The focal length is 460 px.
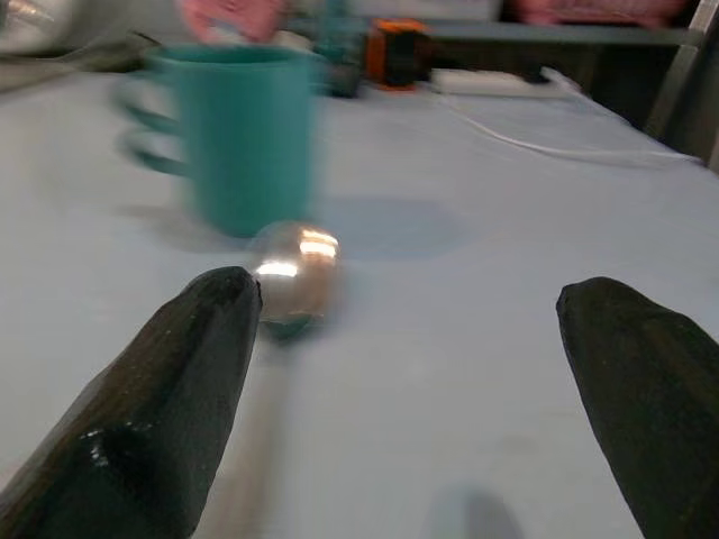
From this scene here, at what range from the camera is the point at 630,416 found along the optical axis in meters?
0.073

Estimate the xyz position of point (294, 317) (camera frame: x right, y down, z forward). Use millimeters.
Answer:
(-27, 22, 189)

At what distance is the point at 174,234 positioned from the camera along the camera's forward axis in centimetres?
27.5

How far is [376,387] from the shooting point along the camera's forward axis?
0.181 metres

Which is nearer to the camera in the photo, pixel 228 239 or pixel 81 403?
pixel 81 403

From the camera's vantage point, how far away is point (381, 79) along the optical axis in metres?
0.627

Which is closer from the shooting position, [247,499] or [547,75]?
[247,499]

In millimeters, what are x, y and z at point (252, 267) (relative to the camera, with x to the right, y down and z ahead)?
(-45, 2, 189)

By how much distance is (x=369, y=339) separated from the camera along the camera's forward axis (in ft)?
0.671

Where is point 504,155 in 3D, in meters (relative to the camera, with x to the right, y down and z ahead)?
(0.143, -0.106, 0.442)

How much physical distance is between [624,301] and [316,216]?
239 millimetres

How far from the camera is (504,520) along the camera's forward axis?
136 mm

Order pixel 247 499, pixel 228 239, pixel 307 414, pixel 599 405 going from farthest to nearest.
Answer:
pixel 228 239
pixel 307 414
pixel 247 499
pixel 599 405

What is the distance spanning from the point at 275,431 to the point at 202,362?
0.104m

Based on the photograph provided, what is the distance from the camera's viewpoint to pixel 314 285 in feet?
0.613

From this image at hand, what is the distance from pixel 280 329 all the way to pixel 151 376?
139 millimetres

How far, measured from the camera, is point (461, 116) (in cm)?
56.6

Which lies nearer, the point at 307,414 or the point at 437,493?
the point at 437,493

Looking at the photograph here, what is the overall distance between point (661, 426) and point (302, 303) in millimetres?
138

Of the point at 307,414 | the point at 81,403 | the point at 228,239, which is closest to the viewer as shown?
the point at 81,403

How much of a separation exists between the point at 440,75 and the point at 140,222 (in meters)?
0.476

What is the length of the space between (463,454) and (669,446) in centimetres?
9.8

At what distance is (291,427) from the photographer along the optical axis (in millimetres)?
164
